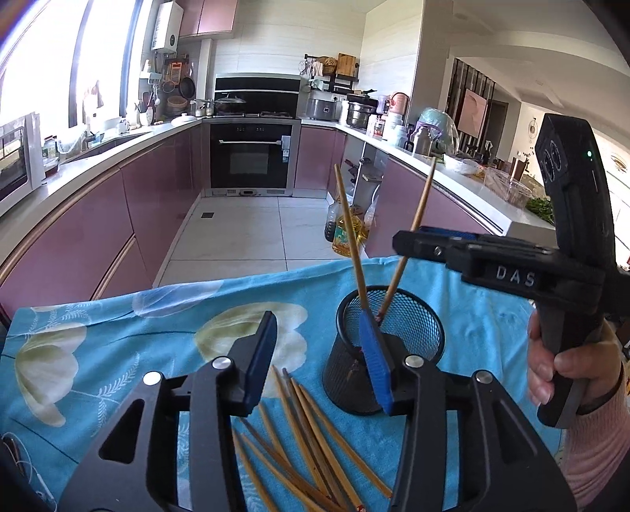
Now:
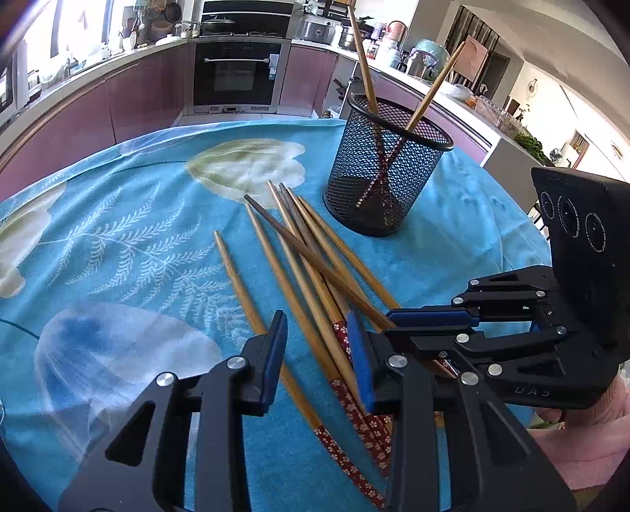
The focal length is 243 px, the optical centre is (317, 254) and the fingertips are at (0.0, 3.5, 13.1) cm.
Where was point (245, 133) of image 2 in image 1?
[248, 296]
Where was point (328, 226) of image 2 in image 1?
[324, 414]
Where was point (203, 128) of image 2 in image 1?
[208, 290]
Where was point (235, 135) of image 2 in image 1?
[239, 299]
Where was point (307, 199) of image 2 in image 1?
[307, 384]
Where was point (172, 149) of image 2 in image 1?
[181, 316]
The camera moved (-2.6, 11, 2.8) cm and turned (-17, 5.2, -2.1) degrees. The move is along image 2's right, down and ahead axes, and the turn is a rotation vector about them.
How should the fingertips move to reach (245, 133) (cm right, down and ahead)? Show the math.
Match in image 1: (248, 296)
Lens distortion: too large to triangulate
Depth by eye ≈ 25.9 cm
Right of the camera ≈ -8.7 cm
Down from the camera ≈ -14.7 cm
Offset = (right, down, depth) − fingertips = (-8.7, -14.7, 25.9) − (0.0, 3.5, 13.1) = (-8.7, -18.2, 12.8) cm
If I closed now, would that point be between the fingertips? no
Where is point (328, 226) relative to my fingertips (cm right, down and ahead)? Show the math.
Match in image 1: (324, 414)
Lens distortion: too large to triangulate
Depth by eye ≈ 19.7 cm
Right of the camera = (x − centre x) × depth ÷ focal length = (328 − 317) × 19.7 ÷ 243 = 0.9 cm
Down from the camera = (y − centre y) × depth ÷ focal length = (226 − 254) × 19.7 ÷ 243 = -2.3 cm
Offset = (right, down, depth) − fingertips = (0.9, -2.3, 19.7) − (0.0, 3.5, 13.1) = (0.9, -5.8, 6.6) cm
If I closed now, would that point be between the fingertips? no
